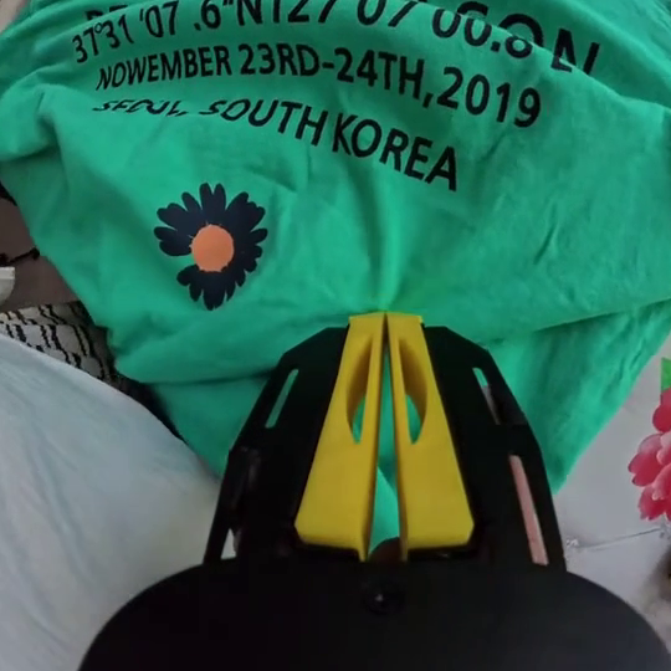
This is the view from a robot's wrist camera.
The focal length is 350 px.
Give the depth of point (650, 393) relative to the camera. about 0.16 meters
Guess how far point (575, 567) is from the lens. about 0.19 meters
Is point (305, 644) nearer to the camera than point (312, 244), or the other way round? point (305, 644)
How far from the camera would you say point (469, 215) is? about 0.16 meters
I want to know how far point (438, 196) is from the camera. about 0.16 meters
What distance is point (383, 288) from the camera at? about 0.17 meters
